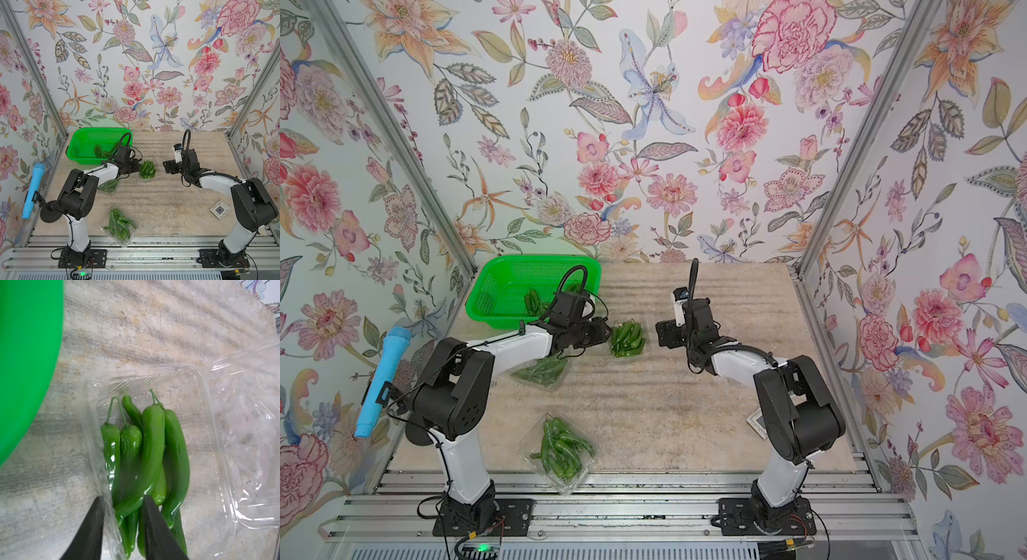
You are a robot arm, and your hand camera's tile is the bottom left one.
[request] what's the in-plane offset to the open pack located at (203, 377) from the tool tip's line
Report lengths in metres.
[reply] 0.127 metres to the right, then 0.026 metres up
